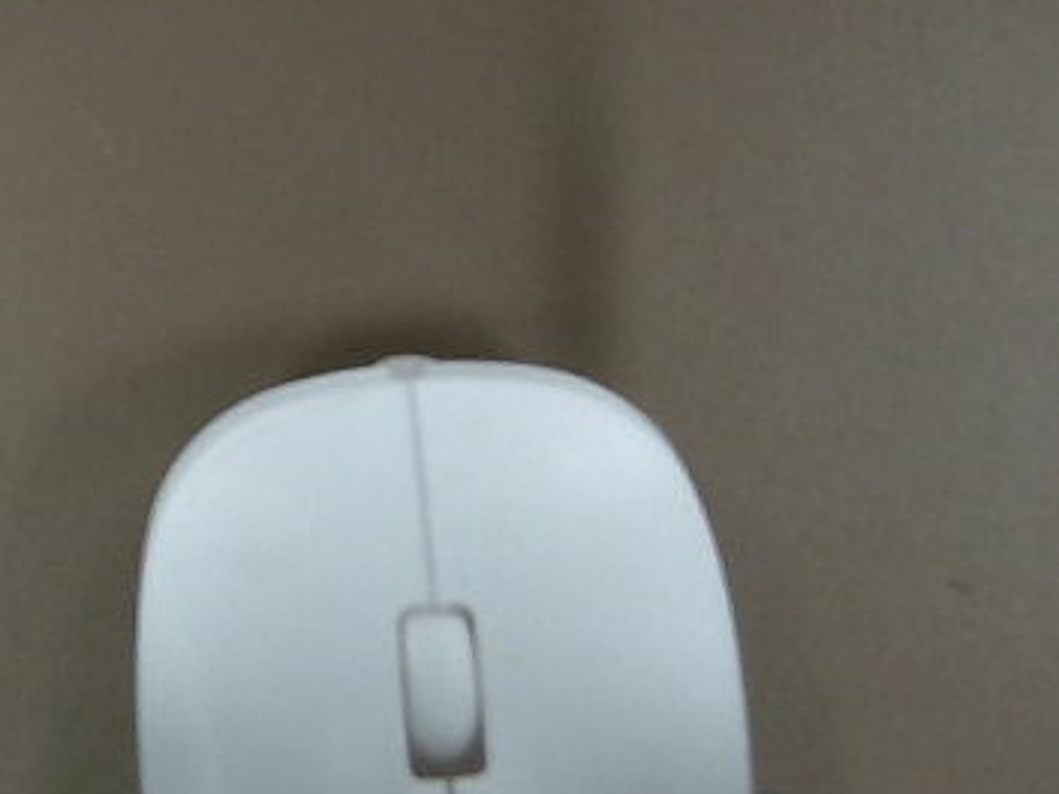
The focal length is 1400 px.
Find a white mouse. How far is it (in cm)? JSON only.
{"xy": [443, 729], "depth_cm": 12.8}
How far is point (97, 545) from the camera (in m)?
0.150
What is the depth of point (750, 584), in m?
0.154
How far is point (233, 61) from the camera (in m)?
0.138
